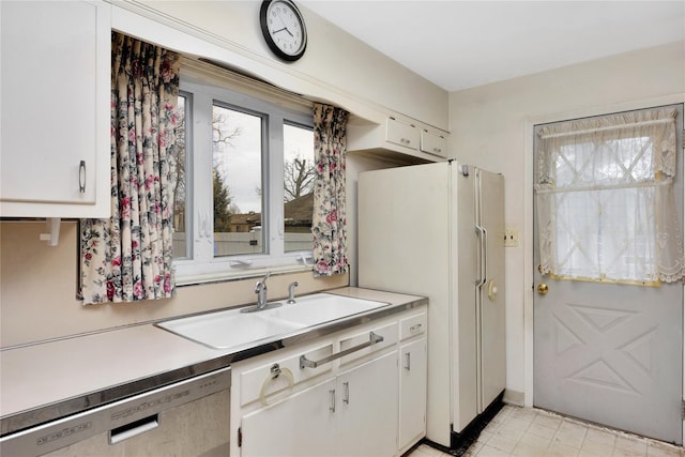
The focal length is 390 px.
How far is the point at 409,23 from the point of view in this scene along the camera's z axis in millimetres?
2199

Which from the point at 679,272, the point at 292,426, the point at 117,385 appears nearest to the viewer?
the point at 117,385

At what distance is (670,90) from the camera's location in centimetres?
244

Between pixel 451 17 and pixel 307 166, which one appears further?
pixel 307 166

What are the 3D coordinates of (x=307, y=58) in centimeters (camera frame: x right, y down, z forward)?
(-18, -90, 205)

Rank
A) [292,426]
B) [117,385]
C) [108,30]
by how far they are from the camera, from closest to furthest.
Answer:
[117,385], [108,30], [292,426]

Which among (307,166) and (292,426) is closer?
(292,426)

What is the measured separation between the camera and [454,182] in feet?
7.41

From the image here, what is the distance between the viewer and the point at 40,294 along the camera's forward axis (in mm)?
1377

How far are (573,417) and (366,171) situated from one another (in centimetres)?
228

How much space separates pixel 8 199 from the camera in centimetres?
105

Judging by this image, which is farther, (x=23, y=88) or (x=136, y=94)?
(x=136, y=94)

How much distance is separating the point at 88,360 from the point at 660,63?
135 inches

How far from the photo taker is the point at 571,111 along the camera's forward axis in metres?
2.77

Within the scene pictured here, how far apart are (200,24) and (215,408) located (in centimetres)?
147

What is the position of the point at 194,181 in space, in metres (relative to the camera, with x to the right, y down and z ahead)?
(-0.73, -0.23, 1.91)

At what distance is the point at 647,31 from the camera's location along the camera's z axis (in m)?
2.29

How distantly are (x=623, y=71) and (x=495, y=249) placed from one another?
4.74 ft

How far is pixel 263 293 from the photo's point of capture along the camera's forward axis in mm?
1981

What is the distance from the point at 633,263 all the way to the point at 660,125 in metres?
0.89

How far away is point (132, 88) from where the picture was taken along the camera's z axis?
1.56m

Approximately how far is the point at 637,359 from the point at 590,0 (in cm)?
221

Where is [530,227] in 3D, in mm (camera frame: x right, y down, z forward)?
(1418, -8, 2918)
